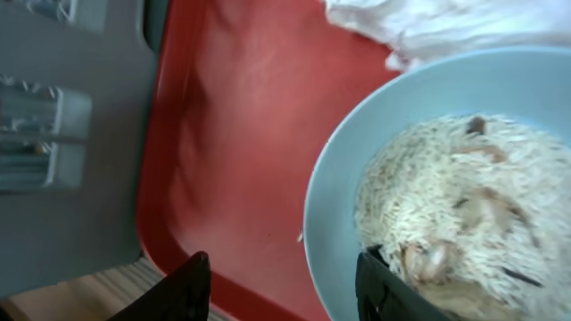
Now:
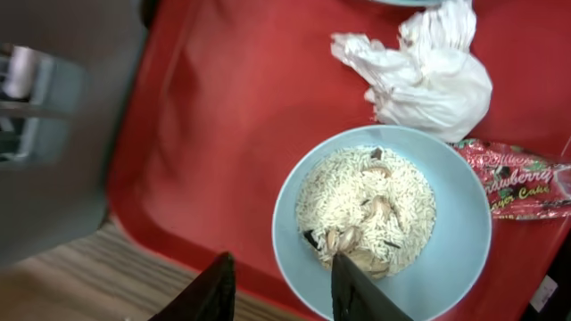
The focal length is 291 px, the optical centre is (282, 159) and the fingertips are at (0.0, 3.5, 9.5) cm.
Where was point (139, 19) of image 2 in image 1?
[147, 45]
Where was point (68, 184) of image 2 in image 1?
[96, 209]
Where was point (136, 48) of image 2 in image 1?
[148, 75]
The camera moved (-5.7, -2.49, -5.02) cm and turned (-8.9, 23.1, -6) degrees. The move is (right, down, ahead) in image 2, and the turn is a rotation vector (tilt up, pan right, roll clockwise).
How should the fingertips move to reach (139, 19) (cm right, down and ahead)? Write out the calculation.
Match in image 1: (147, 45)
Lens distortion: small
With the camera's turn undone = (147, 45) rotated by (8.9, -23.1, 6) degrees = (-44, -96)
Parallax in x = -44 - 139 = -183 px
Pixels from centre = -44 - 282 = -326 px
Depth = (focal length * move right - pixels from centre * move ahead) / parallax = (291 * (-5.7) - (-326) * (-5.02)) / (-183) = (-1658.7 - 1636.52) / (-183) = -3295.22 / (-183) = 18.0 cm
Right of the camera ≈ -9.0 cm
Down from the camera ≈ -8.8 cm
Offset = (right, down, depth) - fingertips = (-9.0, -8.8, 18.0) - (0.0, 3.5, 9.5) = (-9.0, -12.3, 8.5) cm
Is that point where the fingertips would close? no
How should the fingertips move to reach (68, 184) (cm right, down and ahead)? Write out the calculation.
Match in image 1: (96, 209)
Lens distortion: small
With the camera's turn undone = (96, 209) rotated by (8.9, -23.1, 6) degrees = (-144, 139)
Parallax in x = -144 - 68 = -212 px
Pixels from centre = -144 - 282 = -426 px
Depth = (focal length * move right - pixels from centre * move ahead) / parallax = (291 * (-5.7) - (-426) * (-5.02)) / (-212) = (-1658.7 - 2138.52) / (-212) = -3797.22 / (-212) = 17.9 cm
Right of the camera ≈ -13.4 cm
Down from the camera ≈ 1.5 cm
Offset = (right, down, depth) - fingertips = (-13.4, 1.5, 17.9) - (0.0, 3.5, 9.5) = (-13.4, -2.0, 8.4) cm
Is that point where the fingertips would close? no
